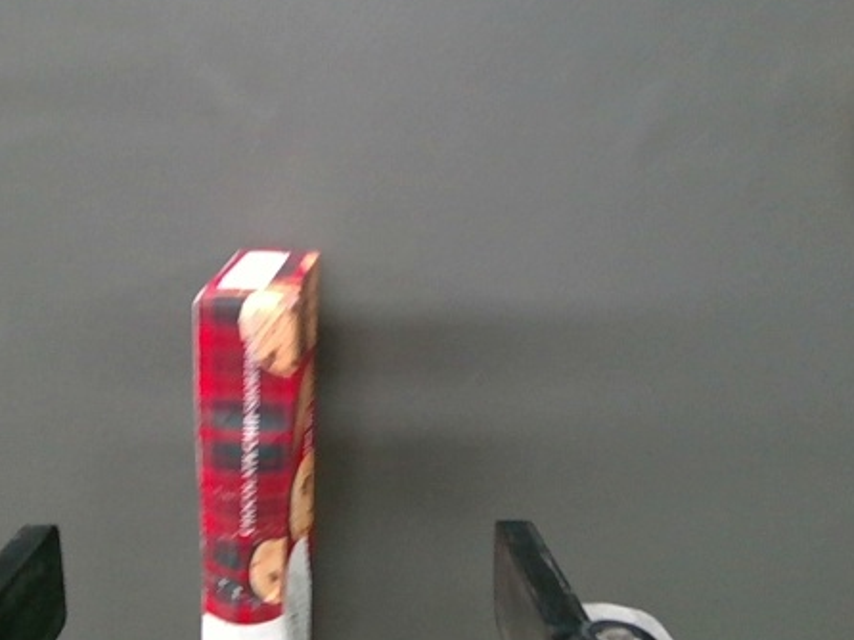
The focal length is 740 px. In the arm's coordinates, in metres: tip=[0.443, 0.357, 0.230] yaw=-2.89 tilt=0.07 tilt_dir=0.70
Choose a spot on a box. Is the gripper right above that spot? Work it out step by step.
Box: at (257, 478)
Going straight down, the gripper lands at: (330, 301)
Offset right in the image ≈ -0.027 m
Offset up in the image ≈ -0.059 m
Image right, in the arm's axes = (cos(yaw), sin(yaw)) = (cos(-2.89), sin(-2.89)) = (-0.969, -0.249)
Image up, in the arm's axes = (-sin(yaw), cos(yaw)) = (0.249, -0.969)
Move = offset right × image right + offset up × image up = -0.027 × (-0.969, -0.249) + (-0.059) × (0.249, -0.969) = (0.011, 0.064) m
Goal = tip + move = (0.443, 0.357) + (0.011, 0.064) = (0.454, 0.421) m
Distance to move = √(0.011² + 0.064²) = 0.065 m
Lined up (within 0.02 m)? 0.065 ≥ 0.02, so no
